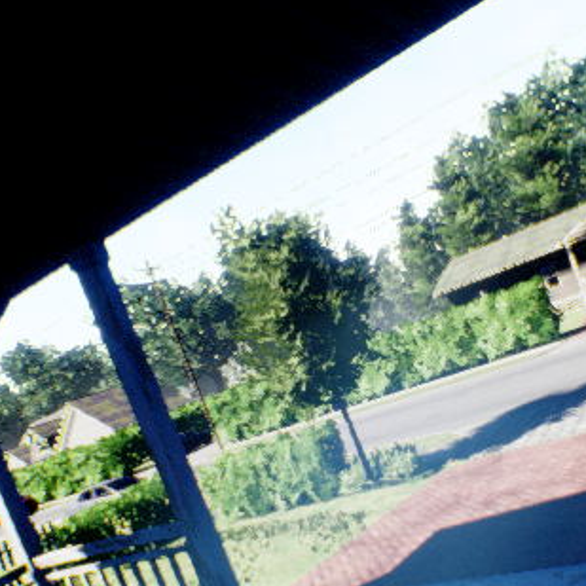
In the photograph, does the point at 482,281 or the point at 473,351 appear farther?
the point at 482,281

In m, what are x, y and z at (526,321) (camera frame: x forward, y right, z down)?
(27.31, 10.95, 1.36)

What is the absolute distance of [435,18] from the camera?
3.48m

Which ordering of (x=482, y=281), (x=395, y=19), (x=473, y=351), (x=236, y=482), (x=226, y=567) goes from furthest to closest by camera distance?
(x=482, y=281)
(x=473, y=351)
(x=236, y=482)
(x=226, y=567)
(x=395, y=19)

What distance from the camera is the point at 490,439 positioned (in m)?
14.0

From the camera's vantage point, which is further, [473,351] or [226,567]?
[473,351]

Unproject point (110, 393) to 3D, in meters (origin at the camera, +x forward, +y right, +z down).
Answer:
(65.86, -18.64, 10.89)

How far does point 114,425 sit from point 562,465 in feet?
182

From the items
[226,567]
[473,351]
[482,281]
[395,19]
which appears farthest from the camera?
[482,281]

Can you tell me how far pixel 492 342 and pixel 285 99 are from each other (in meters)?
26.7

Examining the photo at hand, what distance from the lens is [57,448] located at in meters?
64.5

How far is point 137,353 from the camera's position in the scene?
524 centimetres

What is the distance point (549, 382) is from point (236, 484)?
33.6 ft

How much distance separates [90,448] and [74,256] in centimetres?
4441

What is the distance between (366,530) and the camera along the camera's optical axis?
993cm

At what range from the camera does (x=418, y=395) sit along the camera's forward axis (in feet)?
88.8

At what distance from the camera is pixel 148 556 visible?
17.9 ft

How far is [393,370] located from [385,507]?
2037 centimetres

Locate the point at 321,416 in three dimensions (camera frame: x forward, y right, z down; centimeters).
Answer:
(3429, 168, 716)

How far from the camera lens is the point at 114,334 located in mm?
5198

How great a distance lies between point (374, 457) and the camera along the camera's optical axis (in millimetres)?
14051

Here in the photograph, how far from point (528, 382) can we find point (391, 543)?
42.6 feet
